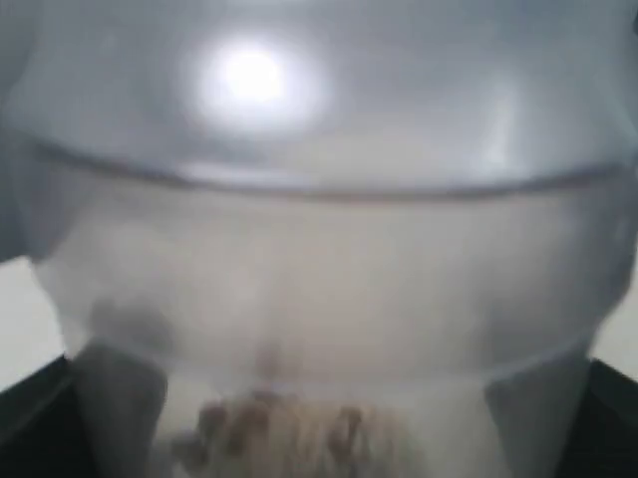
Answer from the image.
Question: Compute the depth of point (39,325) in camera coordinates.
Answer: That's 0.411 metres.

